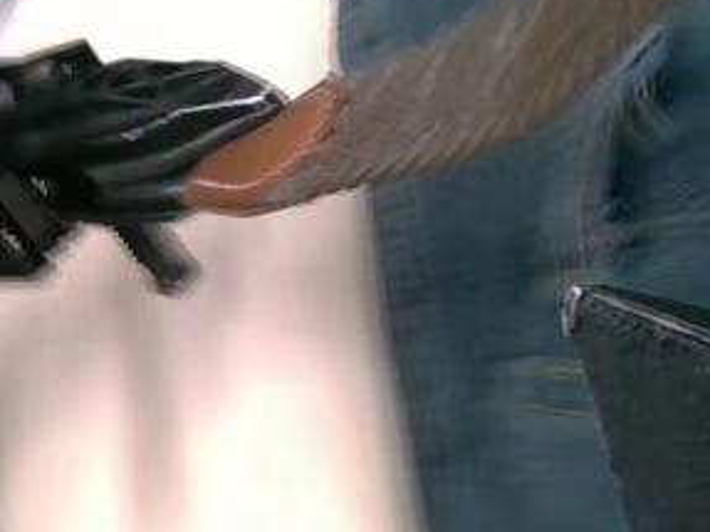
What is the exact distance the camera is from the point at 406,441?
0.218 meters

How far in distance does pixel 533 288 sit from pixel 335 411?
66mm

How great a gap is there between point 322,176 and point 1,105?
0.299 feet

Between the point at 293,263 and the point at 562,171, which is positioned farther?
the point at 293,263

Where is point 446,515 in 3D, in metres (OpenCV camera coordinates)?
(0.018, 0.051, 0.201)

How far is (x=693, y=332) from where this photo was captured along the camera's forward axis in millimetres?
85

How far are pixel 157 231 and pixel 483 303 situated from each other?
91 mm

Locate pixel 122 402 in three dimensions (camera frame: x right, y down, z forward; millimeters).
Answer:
(-83, 48, 335)

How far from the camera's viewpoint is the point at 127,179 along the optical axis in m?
0.225

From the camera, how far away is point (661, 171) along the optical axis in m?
0.180

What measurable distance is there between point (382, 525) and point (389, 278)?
59 mm

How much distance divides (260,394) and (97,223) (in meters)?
0.067

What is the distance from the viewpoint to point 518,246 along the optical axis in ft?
0.672

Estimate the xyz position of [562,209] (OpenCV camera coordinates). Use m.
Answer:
(0.040, -0.011, 0.196)

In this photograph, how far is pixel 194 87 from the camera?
0.219m

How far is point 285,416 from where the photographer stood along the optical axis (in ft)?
0.839

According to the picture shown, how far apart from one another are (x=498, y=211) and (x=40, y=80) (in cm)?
11.5

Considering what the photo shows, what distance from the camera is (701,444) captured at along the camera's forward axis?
8.3 cm

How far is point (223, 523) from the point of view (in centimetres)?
26.2
